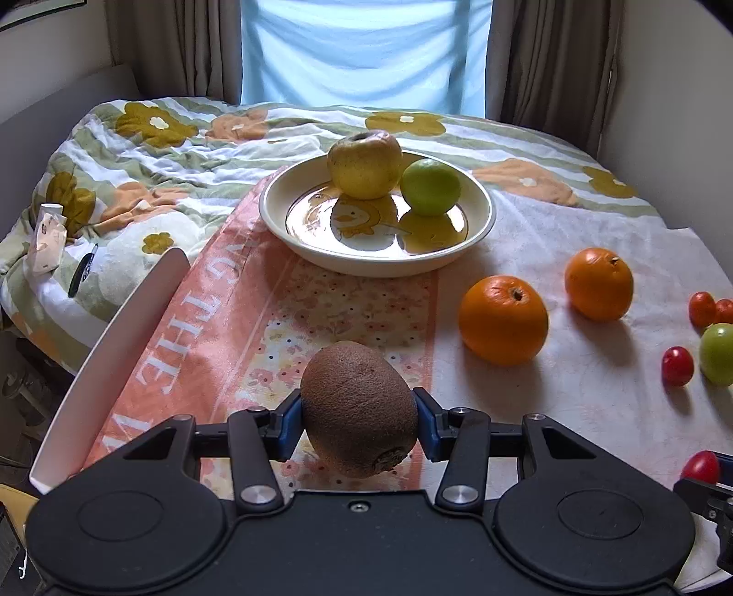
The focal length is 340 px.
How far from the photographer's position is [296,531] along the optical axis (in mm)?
52

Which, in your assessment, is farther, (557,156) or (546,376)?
(557,156)

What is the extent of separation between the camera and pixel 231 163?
0.840 m

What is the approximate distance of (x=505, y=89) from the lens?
3.700 ft

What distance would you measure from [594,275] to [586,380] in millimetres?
74

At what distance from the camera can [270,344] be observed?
211 mm

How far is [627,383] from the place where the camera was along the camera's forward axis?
184 mm

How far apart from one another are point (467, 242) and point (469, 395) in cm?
10.4

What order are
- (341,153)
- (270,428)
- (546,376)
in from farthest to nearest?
(341,153)
(546,376)
(270,428)

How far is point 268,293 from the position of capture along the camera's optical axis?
23.9cm

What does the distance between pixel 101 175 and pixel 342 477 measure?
40.25 inches

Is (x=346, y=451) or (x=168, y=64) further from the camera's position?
(x=168, y=64)

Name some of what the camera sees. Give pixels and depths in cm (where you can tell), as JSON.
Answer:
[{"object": "kiwi", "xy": [360, 408], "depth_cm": 12.3}, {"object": "floral quilt", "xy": [138, 151], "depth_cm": 79.6}, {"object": "pink printed cloth", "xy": [220, 330], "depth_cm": 21.3}, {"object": "bright window", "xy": [367, 51]}, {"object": "cream bowl", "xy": [280, 216]}, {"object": "yellow apple", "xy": [364, 164], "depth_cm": 27.3}]

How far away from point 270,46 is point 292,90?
0.844ft

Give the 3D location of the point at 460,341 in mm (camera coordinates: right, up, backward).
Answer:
(65, -14, -212)

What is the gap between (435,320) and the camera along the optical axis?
8.80 inches

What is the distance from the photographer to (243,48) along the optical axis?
1.129m

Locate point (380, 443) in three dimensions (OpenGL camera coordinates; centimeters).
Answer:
(0.8, -4.5, -12.0)
